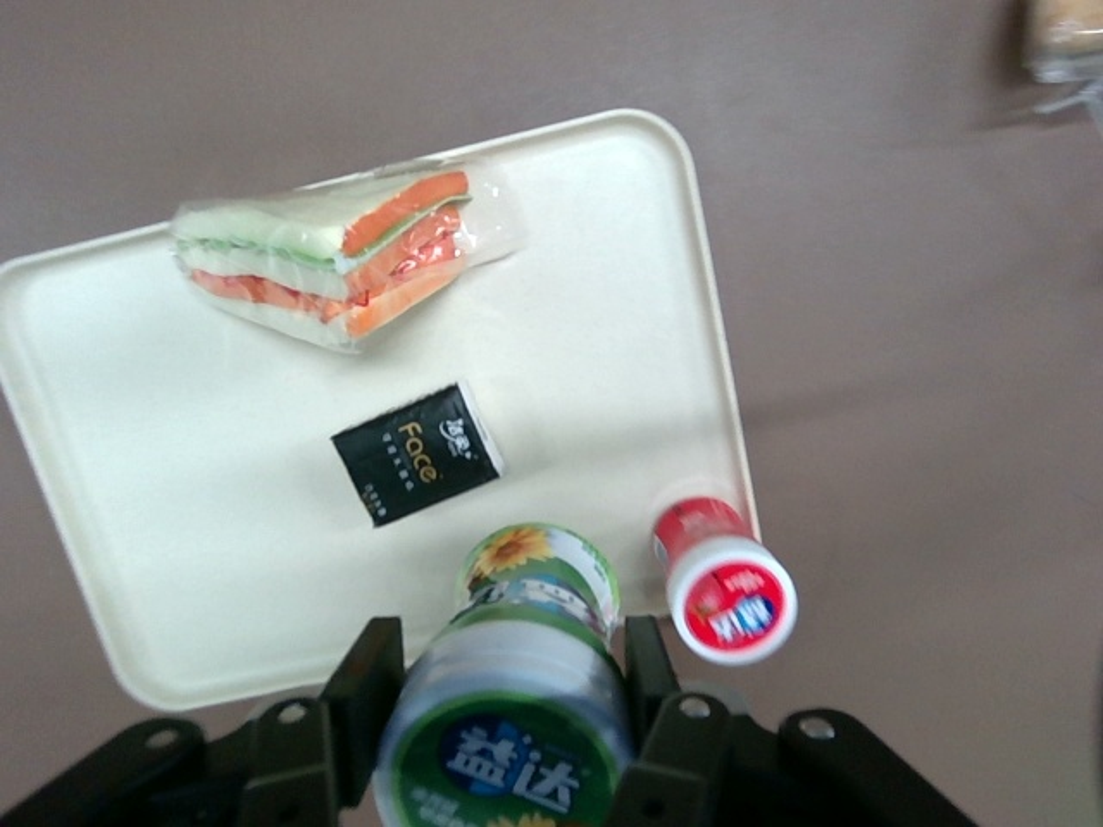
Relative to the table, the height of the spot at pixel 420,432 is 3.2 cm.
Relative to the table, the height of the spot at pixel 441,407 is 3.1 cm.
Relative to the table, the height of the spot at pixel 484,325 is 0.0 cm.
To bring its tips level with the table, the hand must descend 21.8 cm.
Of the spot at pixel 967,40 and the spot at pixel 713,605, the spot at pixel 967,40 is lower.
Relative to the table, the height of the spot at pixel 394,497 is 3.1 cm.
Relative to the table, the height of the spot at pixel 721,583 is 8.5 cm.
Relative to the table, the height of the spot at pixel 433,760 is 24.6 cm.
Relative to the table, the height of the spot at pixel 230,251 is 6.3 cm.
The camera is 35.9 cm above the table.
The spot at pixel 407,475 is 3.2 cm above the table.
